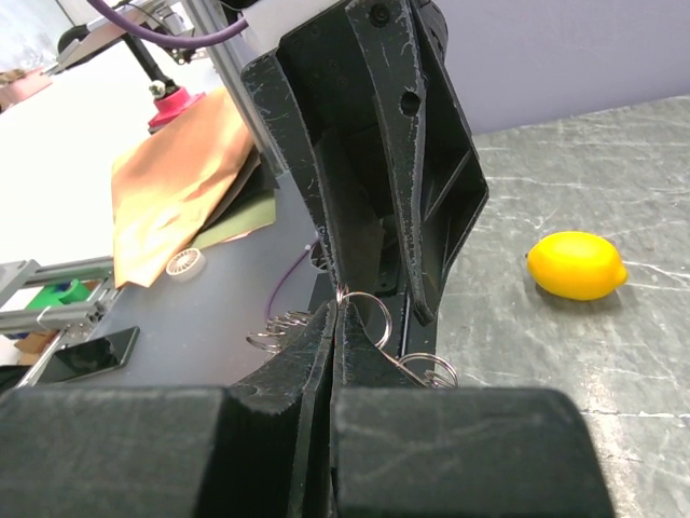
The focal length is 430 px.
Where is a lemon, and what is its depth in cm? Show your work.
Pixel: (576, 264)
Edge pixels: (577, 232), (577, 299)
Size in pixels = 299 - 232 = 67 px
Real size ~ 6.5 cm
Depth = focal length * real size / size in pixels = 430 * 6.5 / 67 = 41.7 cm
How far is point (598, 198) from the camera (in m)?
0.53
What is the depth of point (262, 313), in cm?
56.3
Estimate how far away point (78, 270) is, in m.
0.79
